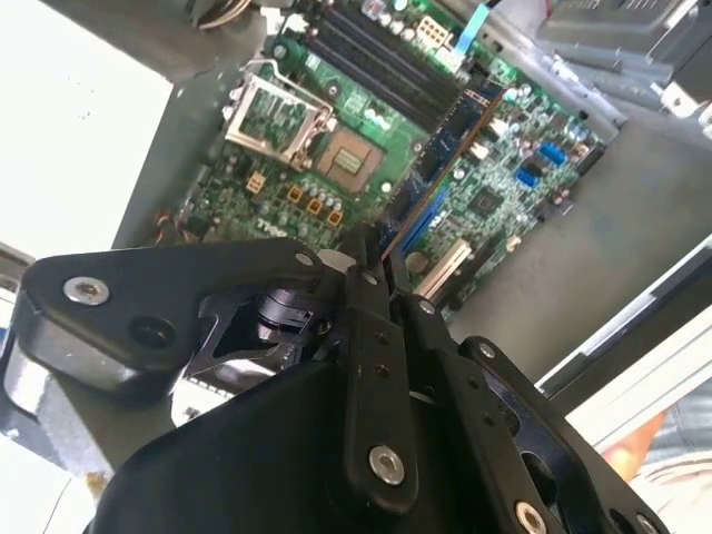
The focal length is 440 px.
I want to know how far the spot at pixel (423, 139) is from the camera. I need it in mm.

That's 330 mm.

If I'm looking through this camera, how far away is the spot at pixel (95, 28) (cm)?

Maybe 17.7 cm.

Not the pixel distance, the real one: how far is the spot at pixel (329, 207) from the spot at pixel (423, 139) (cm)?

About 9.0 cm, straight-line.

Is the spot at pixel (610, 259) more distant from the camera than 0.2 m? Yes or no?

yes

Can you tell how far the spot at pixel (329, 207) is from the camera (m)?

Looks like 0.357 m.

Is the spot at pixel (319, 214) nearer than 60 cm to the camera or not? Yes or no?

yes

